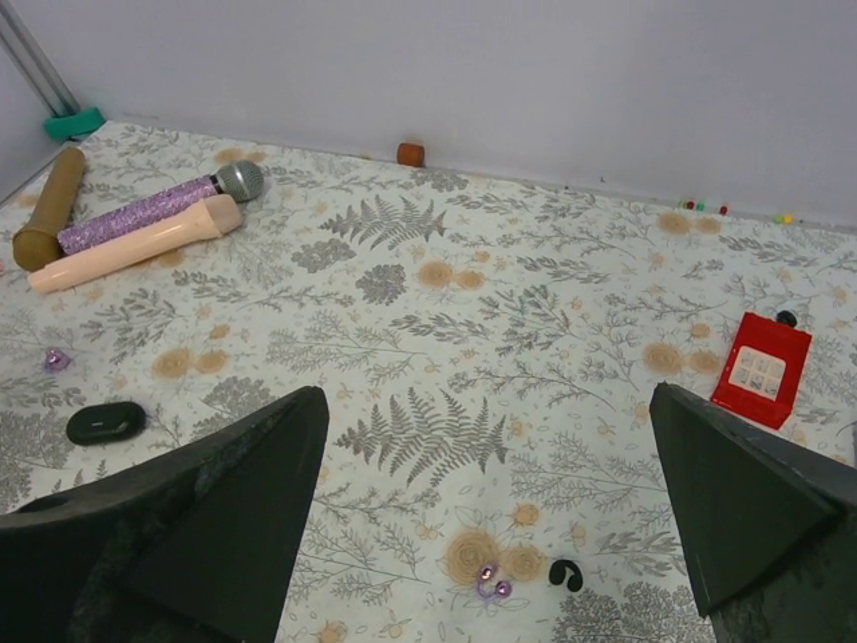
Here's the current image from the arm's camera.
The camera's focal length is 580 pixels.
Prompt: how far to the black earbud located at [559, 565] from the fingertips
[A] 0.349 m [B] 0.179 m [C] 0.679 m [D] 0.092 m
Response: [A]

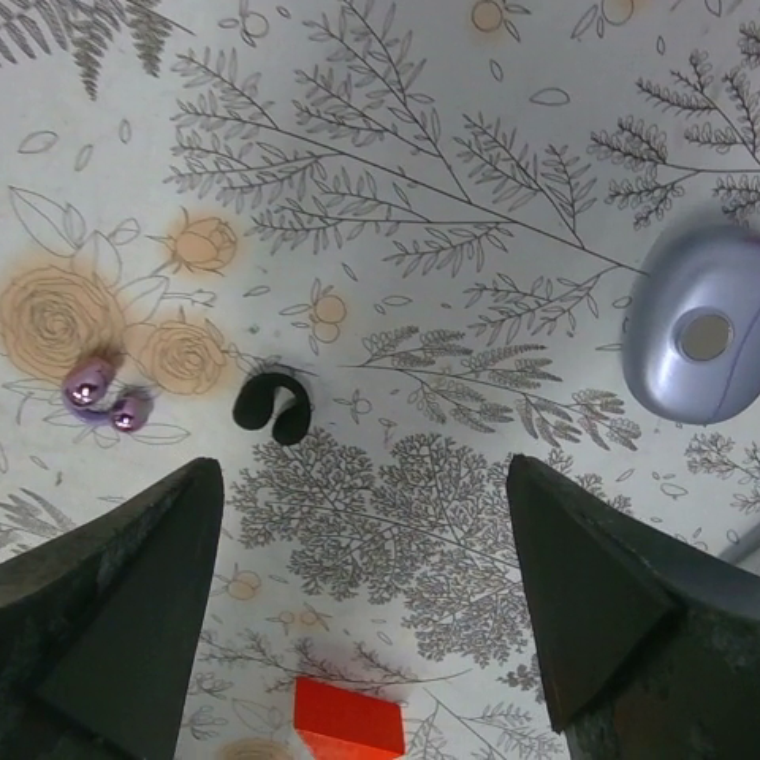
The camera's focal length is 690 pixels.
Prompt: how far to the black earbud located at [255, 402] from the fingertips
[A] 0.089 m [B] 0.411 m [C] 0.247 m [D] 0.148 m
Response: [A]

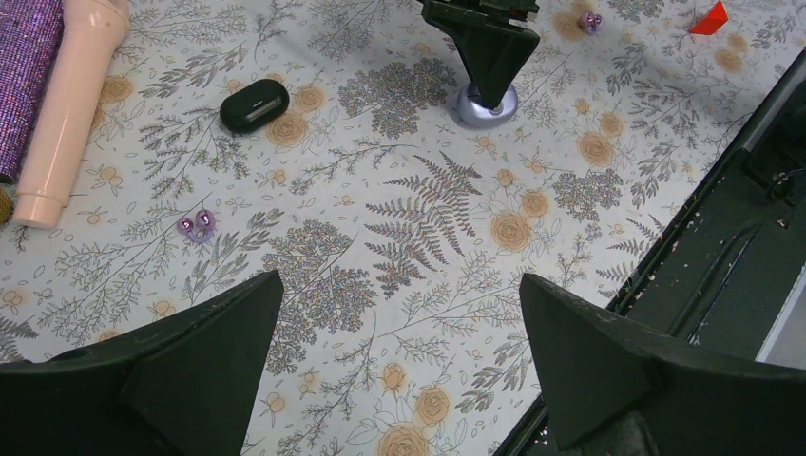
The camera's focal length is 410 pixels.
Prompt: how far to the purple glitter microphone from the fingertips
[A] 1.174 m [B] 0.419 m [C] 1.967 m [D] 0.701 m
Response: [B]

